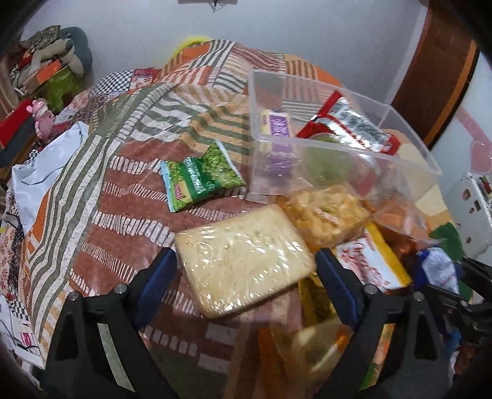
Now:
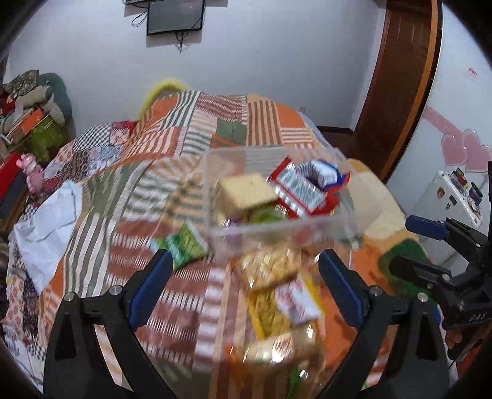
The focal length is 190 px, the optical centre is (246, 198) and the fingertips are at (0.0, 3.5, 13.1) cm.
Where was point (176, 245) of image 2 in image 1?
[198, 169]
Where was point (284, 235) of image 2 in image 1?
[342, 177]
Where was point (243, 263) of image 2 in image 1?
[298, 201]
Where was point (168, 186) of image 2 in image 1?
[194, 108]
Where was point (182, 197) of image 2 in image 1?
[212, 120]
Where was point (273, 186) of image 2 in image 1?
[325, 122]
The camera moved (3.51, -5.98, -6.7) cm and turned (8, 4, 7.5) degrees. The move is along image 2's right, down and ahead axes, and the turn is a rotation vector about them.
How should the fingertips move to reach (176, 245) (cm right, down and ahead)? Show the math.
Same point in image 1: (198, 169)
Lens distortion: too large to triangulate
Depth ≈ 23.6 cm
Right of the camera ≈ -9.3 cm
Down from the camera ≈ 6.3 cm
From the fingertips = (right, down, depth) - fingertips = (-9.3, 6.3, 23.6) - (0.0, 3.5, 13.1) = (-9.3, 2.8, 10.5) cm
Would closing now pinch that exact spot? no
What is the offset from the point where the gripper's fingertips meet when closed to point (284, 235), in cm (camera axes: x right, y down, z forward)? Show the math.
Same point in image 1: (342, 177)
Lens distortion: too large to triangulate
Depth ≈ 22.8 cm
Right of the camera ≈ 4.7 cm
Down from the camera ≈ 4.6 cm
From the fingertips = (right, down, depth) - fingertips = (4.7, 4.6, 22.8) - (0.0, 3.5, 13.1) = (4.7, 1.1, 9.7) cm
Would closing now pinch that exact spot? no
